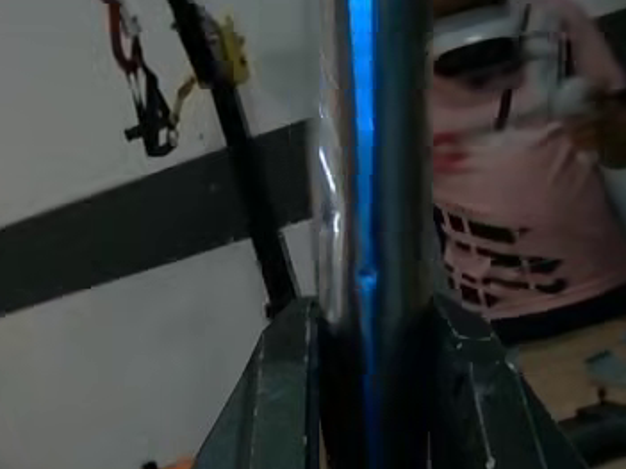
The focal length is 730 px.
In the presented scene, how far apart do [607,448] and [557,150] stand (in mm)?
537

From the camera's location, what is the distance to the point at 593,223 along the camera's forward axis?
1072 millimetres

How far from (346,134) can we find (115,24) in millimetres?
1040

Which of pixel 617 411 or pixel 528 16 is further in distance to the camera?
pixel 528 16

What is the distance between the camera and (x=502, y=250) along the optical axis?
1.108 metres

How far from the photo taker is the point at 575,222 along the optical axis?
106.8 centimetres

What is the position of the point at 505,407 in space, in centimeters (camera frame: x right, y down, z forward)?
(2.1, 1.9, 7.8)

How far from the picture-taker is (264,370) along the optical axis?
86 mm

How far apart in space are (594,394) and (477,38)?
53.5cm

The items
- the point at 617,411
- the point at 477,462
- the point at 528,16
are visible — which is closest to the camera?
the point at 477,462

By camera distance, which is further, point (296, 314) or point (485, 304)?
point (485, 304)

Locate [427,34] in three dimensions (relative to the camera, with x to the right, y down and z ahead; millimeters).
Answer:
(17, -29, 104)

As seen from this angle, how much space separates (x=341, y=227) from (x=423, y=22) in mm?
32

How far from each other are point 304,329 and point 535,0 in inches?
43.15

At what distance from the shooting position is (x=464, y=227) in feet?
3.727

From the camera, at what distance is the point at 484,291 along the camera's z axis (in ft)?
3.746

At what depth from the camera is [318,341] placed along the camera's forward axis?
96 millimetres

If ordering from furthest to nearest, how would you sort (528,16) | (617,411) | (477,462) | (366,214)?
(528,16) > (617,411) > (366,214) > (477,462)

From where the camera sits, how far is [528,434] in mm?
75

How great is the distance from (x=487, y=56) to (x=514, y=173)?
178mm

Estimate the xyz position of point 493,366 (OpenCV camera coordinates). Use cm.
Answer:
(2.1, 1.6, 8.5)

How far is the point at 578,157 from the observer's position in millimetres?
1061
